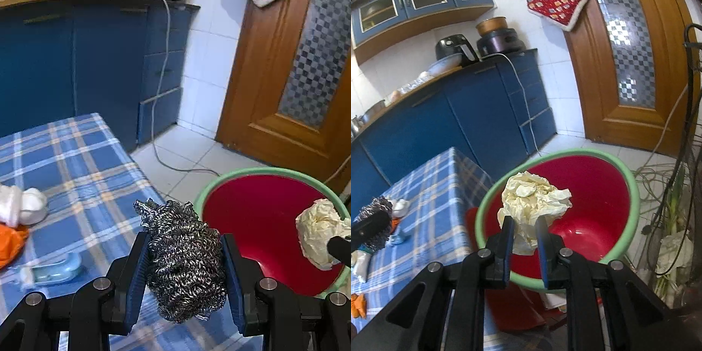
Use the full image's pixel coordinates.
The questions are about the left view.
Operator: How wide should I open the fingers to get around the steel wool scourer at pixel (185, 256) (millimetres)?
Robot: Close to 34 mm.
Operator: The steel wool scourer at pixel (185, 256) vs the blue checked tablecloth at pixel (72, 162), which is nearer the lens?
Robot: The steel wool scourer is nearer.
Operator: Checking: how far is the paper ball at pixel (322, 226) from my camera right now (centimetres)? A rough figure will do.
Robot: Approximately 19 cm.
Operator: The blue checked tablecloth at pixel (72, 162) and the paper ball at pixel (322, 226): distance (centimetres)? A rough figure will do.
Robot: It comes to 31 cm.
